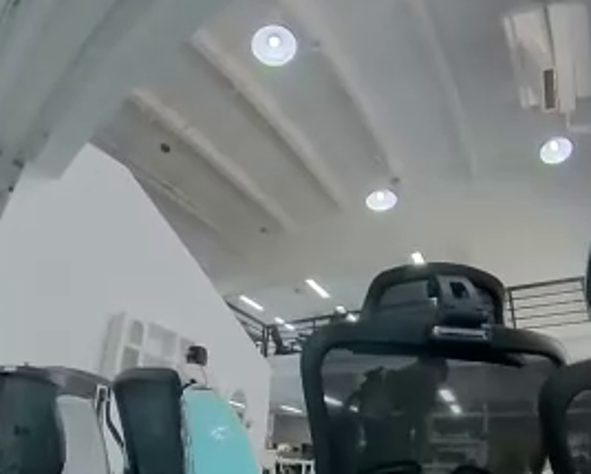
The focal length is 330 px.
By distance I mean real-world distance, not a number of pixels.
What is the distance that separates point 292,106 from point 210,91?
48.96 inches

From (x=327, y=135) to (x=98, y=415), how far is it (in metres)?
5.521

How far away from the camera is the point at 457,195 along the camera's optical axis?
5720 millimetres

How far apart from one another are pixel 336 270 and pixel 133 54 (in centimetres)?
534.4

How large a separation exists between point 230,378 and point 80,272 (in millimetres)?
2362

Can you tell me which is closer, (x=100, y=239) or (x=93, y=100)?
(x=93, y=100)

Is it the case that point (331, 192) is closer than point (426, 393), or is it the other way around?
point (426, 393)

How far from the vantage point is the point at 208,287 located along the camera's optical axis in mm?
4203

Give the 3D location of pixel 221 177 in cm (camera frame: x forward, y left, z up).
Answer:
(633.6, 133.0, 114.0)

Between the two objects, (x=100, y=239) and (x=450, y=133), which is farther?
(x=450, y=133)

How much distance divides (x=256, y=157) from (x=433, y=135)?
2.891 metres

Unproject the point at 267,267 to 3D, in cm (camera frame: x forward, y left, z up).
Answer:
(700.9, 55.9, -62.2)

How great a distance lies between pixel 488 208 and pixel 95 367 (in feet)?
19.424

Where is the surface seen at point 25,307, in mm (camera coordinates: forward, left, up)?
(1645, 1687, -335)

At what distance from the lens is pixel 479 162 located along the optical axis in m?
5.355

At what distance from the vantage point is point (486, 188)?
552.9cm

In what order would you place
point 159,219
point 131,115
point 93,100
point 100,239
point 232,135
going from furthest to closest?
1. point 232,135
2. point 131,115
3. point 159,219
4. point 100,239
5. point 93,100

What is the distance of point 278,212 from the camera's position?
703.7 centimetres

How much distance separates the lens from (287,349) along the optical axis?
6556mm

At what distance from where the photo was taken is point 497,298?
2.117 feet

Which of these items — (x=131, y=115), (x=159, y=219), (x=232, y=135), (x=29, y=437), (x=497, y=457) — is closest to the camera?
(x=497, y=457)

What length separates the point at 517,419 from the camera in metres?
0.517

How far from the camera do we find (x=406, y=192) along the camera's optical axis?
20.180 ft
